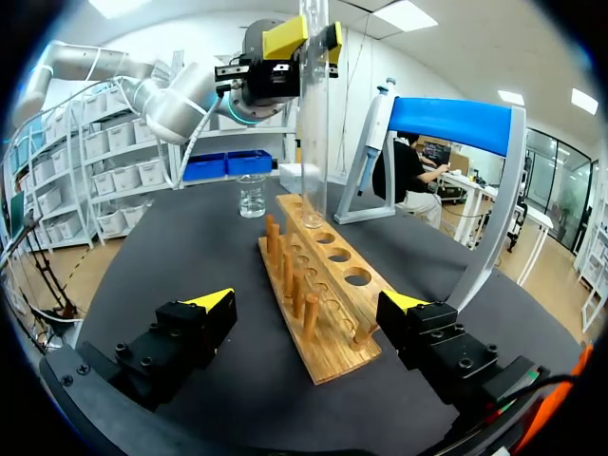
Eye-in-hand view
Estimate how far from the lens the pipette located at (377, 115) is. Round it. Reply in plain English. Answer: Around 29 cm.
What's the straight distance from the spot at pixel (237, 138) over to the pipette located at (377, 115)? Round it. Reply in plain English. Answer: About 215 cm, straight-line.
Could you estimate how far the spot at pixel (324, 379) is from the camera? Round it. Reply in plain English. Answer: 13 cm from the camera.
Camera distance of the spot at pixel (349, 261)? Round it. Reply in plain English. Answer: I'd say 16 cm.
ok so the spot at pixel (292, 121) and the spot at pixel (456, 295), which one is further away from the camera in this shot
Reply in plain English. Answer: Probably the spot at pixel (292, 121).
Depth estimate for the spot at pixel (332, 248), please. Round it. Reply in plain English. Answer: It's about 18 cm away.
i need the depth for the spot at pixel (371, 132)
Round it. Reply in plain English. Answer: 30 cm.
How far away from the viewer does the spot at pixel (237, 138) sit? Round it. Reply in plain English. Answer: 206 cm or so.
